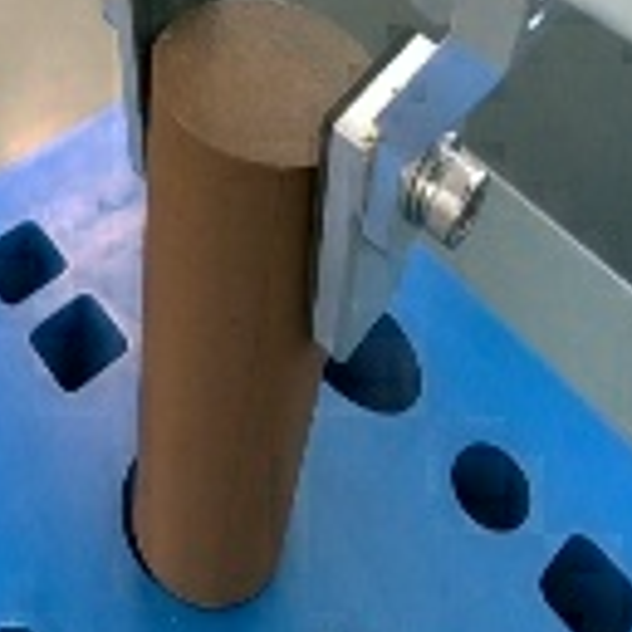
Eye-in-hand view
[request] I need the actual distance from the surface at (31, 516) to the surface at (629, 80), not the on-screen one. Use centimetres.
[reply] Roughly 27.5 centimetres
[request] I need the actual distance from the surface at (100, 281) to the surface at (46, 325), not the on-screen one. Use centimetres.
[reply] Roughly 2.1 centimetres
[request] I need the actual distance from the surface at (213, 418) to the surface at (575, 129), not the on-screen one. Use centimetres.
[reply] Roughly 26.1 centimetres
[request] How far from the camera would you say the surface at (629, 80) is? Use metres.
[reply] Roughly 0.340 metres
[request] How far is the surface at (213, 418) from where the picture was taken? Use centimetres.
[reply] Roughly 14.7 centimetres
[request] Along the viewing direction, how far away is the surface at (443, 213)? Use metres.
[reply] Roughly 0.113 metres
